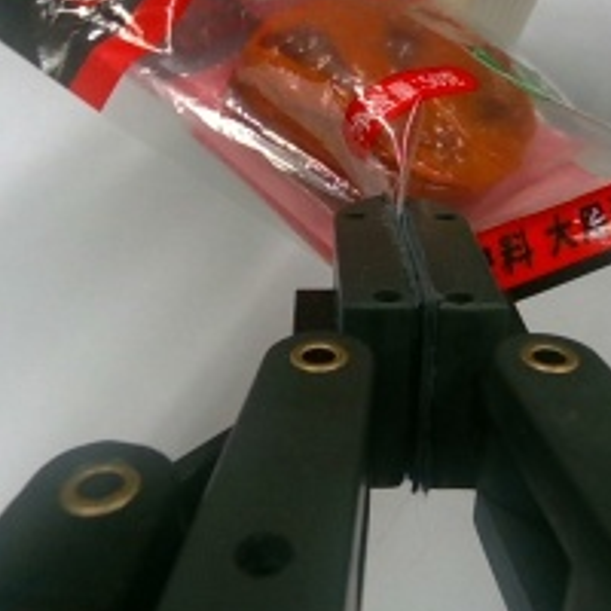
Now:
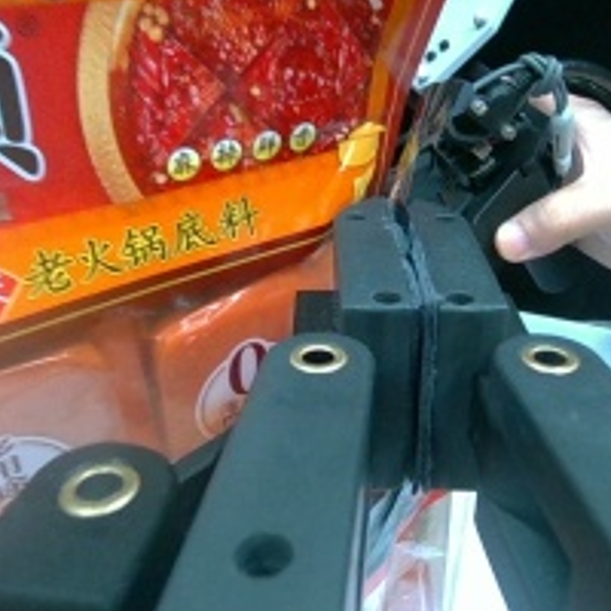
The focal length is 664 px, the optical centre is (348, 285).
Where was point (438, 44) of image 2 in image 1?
out of view
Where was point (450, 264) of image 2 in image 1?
moved
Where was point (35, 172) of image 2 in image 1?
out of view
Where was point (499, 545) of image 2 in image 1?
on the gripper
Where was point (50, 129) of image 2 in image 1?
out of view
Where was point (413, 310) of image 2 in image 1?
moved
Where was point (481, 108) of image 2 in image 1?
out of view
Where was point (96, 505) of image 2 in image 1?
on the gripper
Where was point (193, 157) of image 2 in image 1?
out of view
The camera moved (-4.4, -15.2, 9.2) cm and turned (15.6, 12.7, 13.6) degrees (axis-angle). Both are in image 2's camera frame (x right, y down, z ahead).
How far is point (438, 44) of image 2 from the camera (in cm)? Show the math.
In image 1: out of view, so can't triangulate
Depth ≈ 28.8 cm
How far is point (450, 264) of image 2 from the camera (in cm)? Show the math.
In image 1: it moved, so can't triangulate
Depth ≈ 9.9 cm
